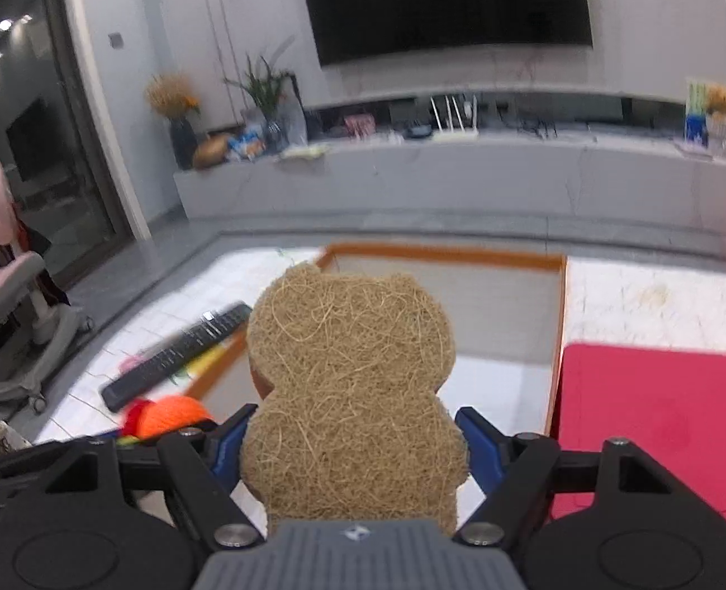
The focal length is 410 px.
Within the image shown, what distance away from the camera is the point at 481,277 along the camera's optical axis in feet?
1.088

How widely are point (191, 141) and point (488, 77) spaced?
161.8 cm

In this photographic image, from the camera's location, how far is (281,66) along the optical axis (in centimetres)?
185.5

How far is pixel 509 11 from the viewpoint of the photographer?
4.145 ft

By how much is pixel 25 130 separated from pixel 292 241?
1682 millimetres

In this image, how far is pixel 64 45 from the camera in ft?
5.143

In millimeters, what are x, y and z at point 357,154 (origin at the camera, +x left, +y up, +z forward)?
(21, 598, 1720)

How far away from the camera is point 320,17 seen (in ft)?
5.084

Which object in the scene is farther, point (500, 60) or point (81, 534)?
point (500, 60)

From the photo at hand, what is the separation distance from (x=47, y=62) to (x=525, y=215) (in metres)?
2.573

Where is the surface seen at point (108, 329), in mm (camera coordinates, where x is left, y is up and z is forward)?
(1005, -124, 1438)

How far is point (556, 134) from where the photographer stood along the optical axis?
1462 mm

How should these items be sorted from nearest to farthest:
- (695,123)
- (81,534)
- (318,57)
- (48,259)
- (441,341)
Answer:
(81,534) < (441,341) < (695,123) < (318,57) < (48,259)

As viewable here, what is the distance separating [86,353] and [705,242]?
92.70 inches

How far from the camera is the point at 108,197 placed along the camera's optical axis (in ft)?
6.871

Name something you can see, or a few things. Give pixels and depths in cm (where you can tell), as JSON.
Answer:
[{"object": "crocheted fruit", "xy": [171, 413]}, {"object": "bear-shaped sponge", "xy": [353, 385], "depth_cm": 10.6}, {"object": "red mat", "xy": [658, 424], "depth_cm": 15.6}]

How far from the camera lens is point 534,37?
1290mm

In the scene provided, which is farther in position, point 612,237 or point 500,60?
point 500,60
